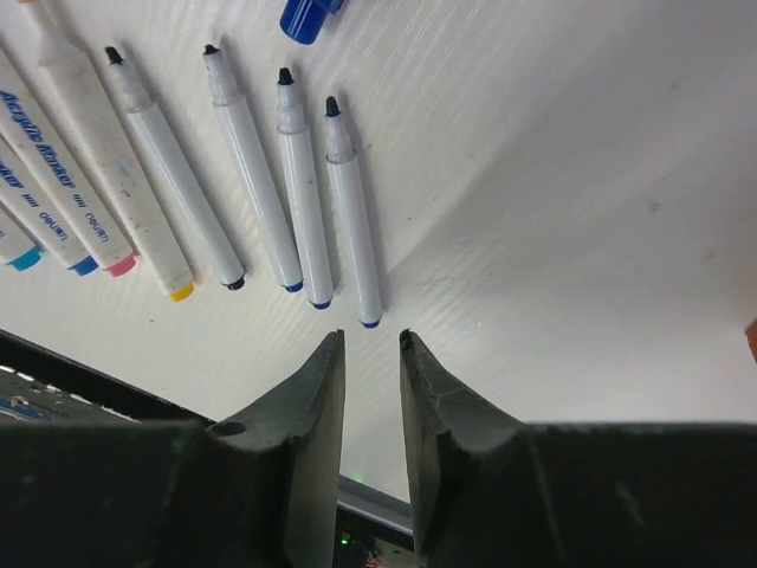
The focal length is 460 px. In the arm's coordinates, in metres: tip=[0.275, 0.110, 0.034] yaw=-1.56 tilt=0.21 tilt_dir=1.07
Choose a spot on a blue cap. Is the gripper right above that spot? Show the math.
Blue cap: at (303, 26)
Going straight down, the gripper lands at: (385, 284)
Gap right in the picture ≈ -0.017 m
Gap up in the picture ≈ 0.087 m
Picture right, in the arm's axes = (cos(yaw), sin(yaw)) = (cos(-1.56), sin(-1.56)) = (0.011, -1.000)
Picture up, in the arm's axes = (-sin(yaw), cos(yaw)) = (1.000, 0.011)
Move = gap right · picture right + gap up · picture up = -0.017 · (0.011, -1.000) + 0.087 · (1.000, 0.011) = (0.087, 0.018) m
Goal = tip + move = (0.275, 0.110) + (0.087, 0.018) = (0.362, 0.128) m
Length of the move = √(0.087² + 0.018²) = 0.089 m
Lined up (within 0.02 m)? 0.089 ≥ 0.02, so no
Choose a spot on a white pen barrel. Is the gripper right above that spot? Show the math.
White pen barrel: at (163, 154)
Going straight down, the gripper lands at: (385, 284)
Gap right in the picture ≈ -0.066 m
Gap up in the picture ≈ 0.049 m
Picture right, in the arm's axes = (cos(yaw), sin(yaw)) = (cos(-1.56), sin(-1.56)) = (0.011, -1.000)
Picture up, in the arm's axes = (-sin(yaw), cos(yaw)) = (1.000, 0.011)
Move = gap right · picture right + gap up · picture up = -0.066 · (0.011, -1.000) + 0.049 · (1.000, 0.011) = (0.048, 0.067) m
Goal = tip + move = (0.275, 0.110) + (0.048, 0.067) = (0.323, 0.177) m
Length of the move = √(0.048² + 0.067²) = 0.082 m
Lined up (within 0.02 m)? 0.082 ≥ 0.02, so no
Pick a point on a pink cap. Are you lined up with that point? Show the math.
Pink cap: at (120, 269)
Going straight down, the gripper lands at: (385, 284)
Gap right in the picture ≈ -0.103 m
Gap up in the picture ≈ -0.004 m
Picture right, in the arm's axes = (cos(yaw), sin(yaw)) = (cos(-1.56), sin(-1.56)) = (0.011, -1.000)
Picture up, in the arm's axes = (-sin(yaw), cos(yaw)) = (1.000, 0.011)
Move = gap right · picture right + gap up · picture up = -0.103 · (0.011, -1.000) + (-0.004) · (1.000, 0.011) = (-0.005, 0.103) m
Goal = tip + move = (0.275, 0.110) + (-0.005, 0.103) = (0.270, 0.213) m
Length of the move = √((-0.005)² + 0.103²) = 0.103 m
Lined up (within 0.02 m)? 0.103 ≥ 0.02, so no
